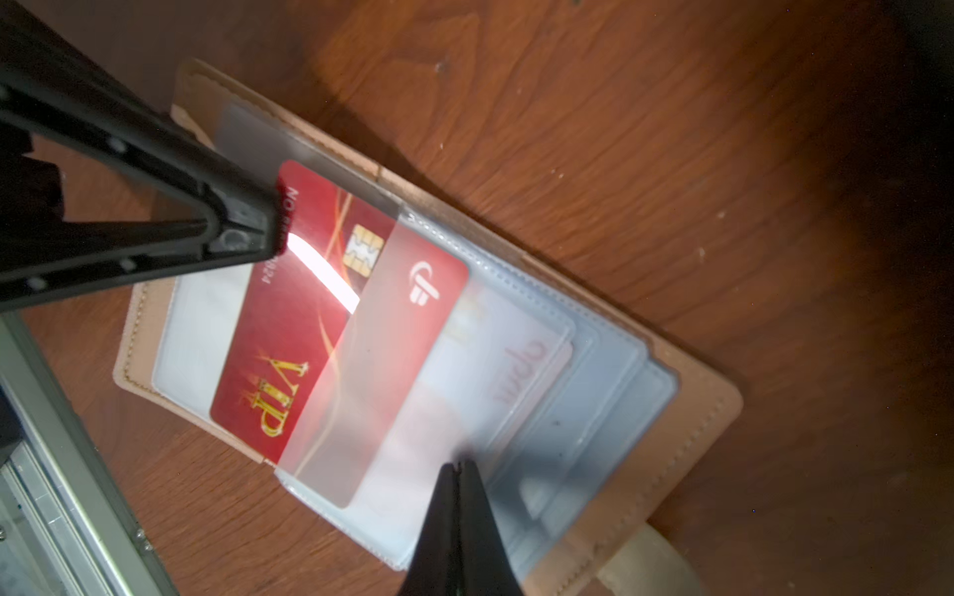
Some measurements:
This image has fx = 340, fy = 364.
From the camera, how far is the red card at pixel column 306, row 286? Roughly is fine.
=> Depth: 0.10 m.
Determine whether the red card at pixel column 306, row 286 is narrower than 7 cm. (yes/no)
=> yes
